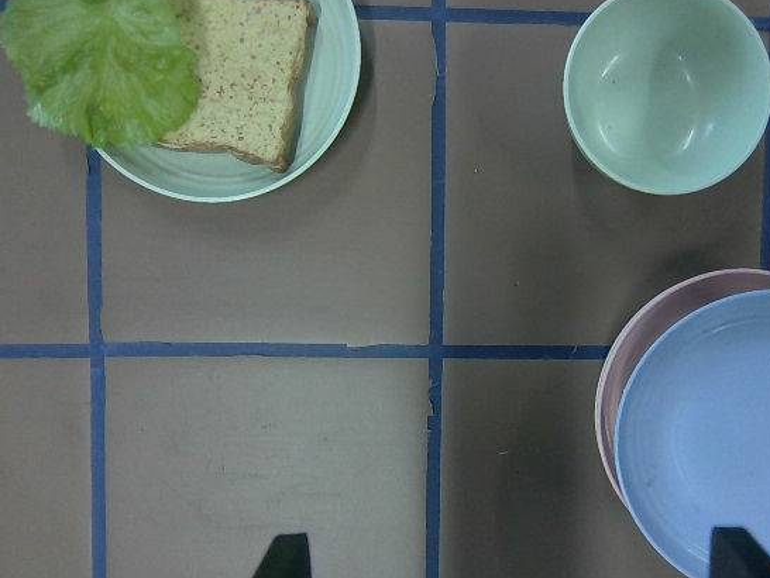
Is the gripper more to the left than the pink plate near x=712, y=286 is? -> yes
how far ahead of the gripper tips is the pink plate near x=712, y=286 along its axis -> 30 centimetres more.
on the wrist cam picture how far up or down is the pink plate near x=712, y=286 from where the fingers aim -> Shift 4 centimetres up to line up.
